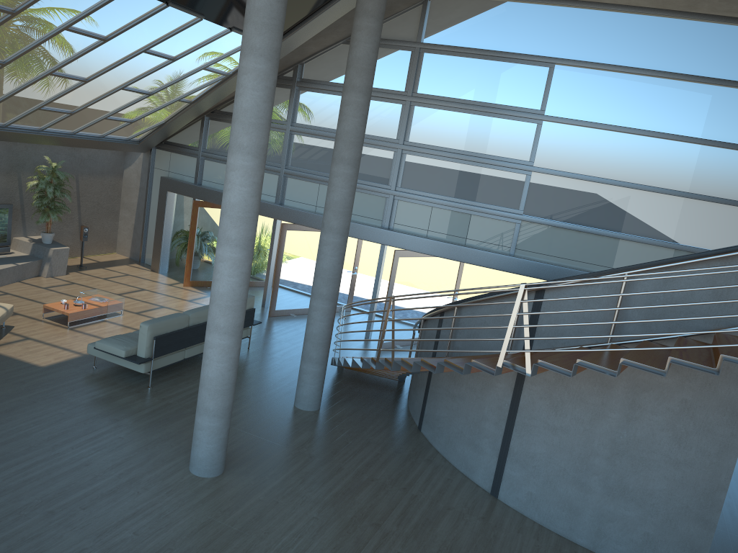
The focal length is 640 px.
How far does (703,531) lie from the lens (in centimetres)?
622

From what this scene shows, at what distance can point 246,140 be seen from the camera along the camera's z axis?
618 cm

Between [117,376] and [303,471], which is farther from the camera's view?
[117,376]

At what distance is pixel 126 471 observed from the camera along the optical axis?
6.73 m

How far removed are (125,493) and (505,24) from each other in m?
9.51

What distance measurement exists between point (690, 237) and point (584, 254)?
1.73 m

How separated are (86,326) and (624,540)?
876 centimetres

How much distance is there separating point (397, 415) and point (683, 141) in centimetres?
656

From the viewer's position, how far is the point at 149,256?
15.9m

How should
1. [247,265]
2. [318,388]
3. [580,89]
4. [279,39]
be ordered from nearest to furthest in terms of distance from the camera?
[279,39] → [247,265] → [318,388] → [580,89]

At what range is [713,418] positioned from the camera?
607 cm

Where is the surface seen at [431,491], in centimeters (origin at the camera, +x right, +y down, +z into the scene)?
(72, 249, 740)

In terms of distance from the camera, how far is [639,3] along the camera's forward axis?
1174 cm

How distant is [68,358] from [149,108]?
19.0 feet

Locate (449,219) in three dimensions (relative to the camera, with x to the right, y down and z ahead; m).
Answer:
(1.51, -1.08, 12.01)

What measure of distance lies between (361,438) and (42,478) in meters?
3.78

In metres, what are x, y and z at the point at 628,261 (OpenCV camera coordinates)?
(4.53, -0.26, 11.18)

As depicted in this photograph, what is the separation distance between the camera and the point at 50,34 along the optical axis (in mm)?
8890

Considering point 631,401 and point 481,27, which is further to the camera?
point 481,27

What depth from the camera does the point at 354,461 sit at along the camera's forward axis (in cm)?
780

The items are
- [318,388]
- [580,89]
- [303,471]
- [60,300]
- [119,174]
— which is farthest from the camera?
[119,174]

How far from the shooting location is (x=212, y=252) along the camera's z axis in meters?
14.6
